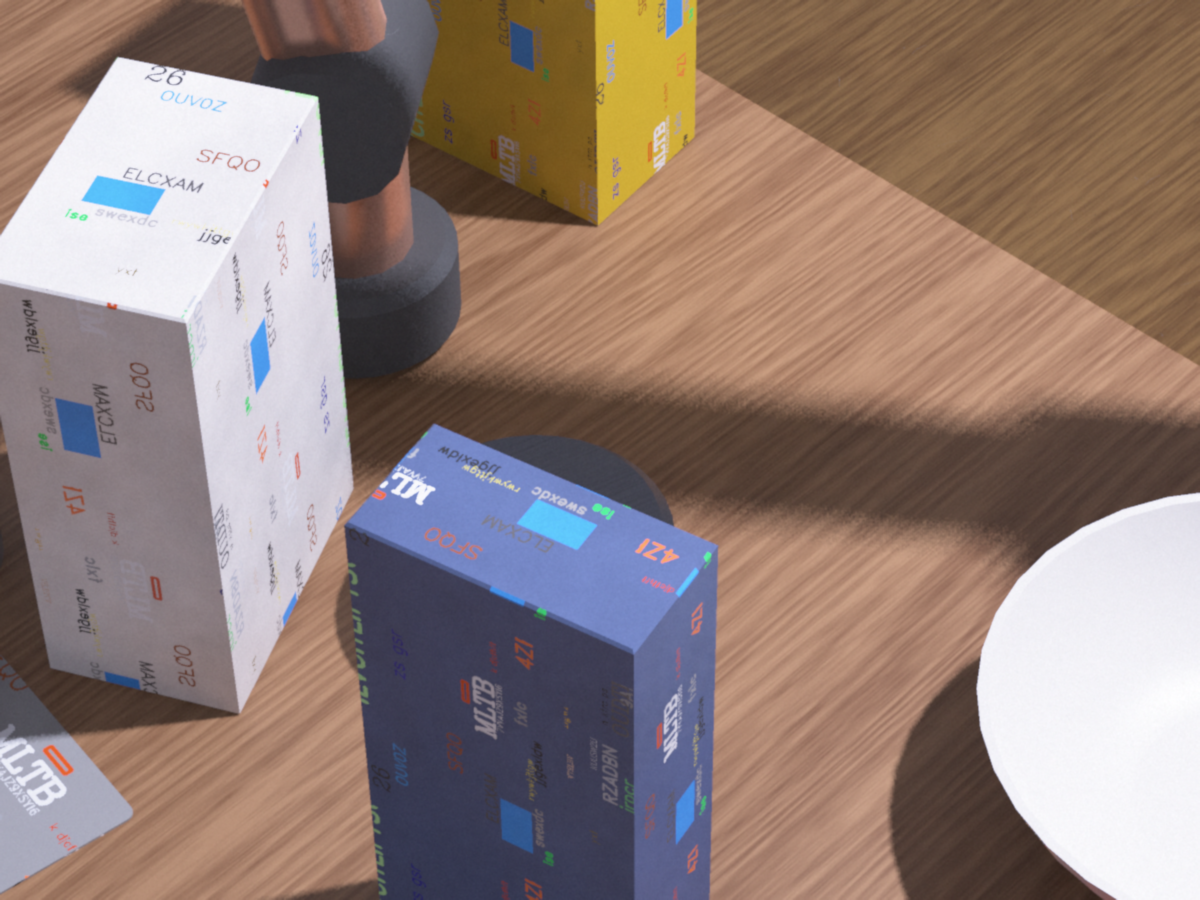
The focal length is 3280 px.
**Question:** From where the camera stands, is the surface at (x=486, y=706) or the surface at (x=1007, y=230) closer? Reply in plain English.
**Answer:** Measured from the camera, the closer of the surface at (x=486, y=706) and the surface at (x=1007, y=230) is the surface at (x=486, y=706).

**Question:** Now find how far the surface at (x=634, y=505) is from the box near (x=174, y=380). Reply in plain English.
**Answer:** The distance from the box near (x=174, y=380) to the surface at (x=634, y=505) is 16.8 centimetres.

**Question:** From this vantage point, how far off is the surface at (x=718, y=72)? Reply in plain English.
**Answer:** The z-distance from the camera to the surface at (x=718, y=72) is 233.1 centimetres.

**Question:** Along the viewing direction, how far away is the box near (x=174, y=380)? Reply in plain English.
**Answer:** Seen from the camera, the box near (x=174, y=380) lies at a depth of 87.6 centimetres.

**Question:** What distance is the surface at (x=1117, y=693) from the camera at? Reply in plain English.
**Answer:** The distance between the lens and the surface at (x=1117, y=693) is 96.4 centimetres.

